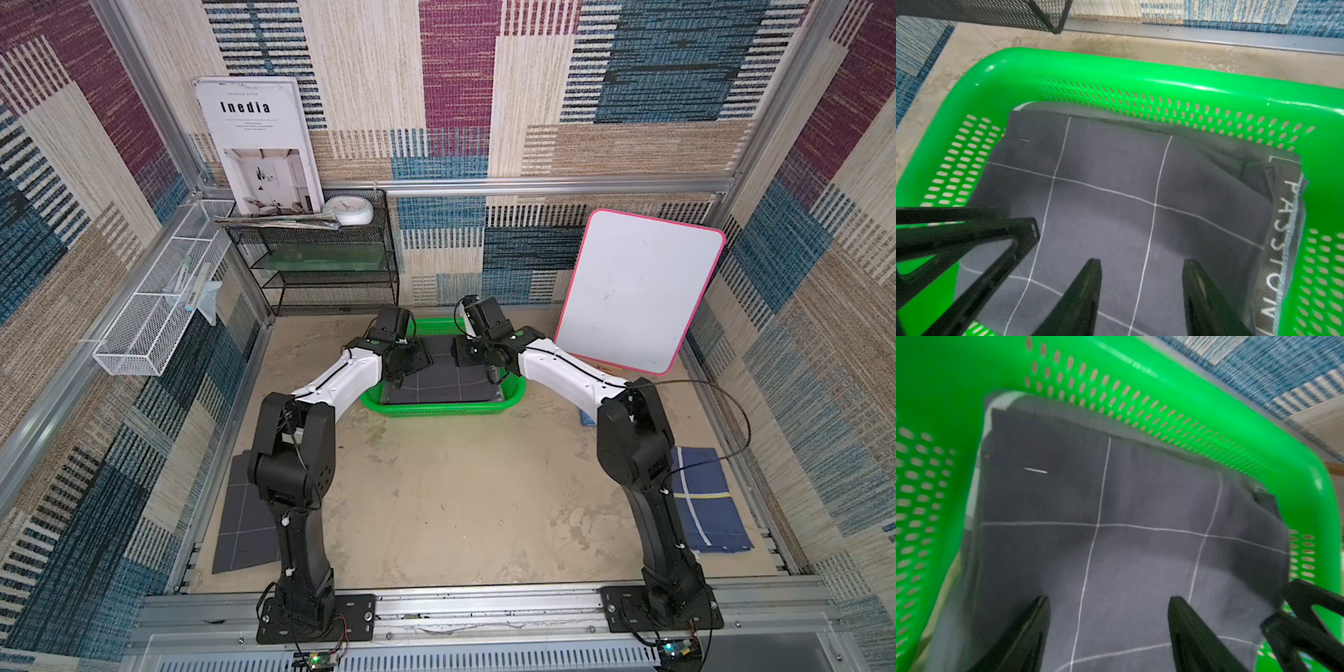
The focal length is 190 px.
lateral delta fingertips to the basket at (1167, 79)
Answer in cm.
1.8 centimetres to the right
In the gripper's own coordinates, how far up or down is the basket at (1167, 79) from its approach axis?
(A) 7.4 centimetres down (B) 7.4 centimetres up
(B) 7.4 centimetres up
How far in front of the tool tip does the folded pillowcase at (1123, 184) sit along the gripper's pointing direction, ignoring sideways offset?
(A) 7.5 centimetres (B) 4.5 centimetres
(A) 7.5 centimetres
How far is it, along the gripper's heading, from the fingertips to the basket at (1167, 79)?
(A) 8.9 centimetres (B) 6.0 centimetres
(A) 8.9 centimetres
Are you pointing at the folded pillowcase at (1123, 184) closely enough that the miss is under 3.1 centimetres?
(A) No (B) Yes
(B) Yes
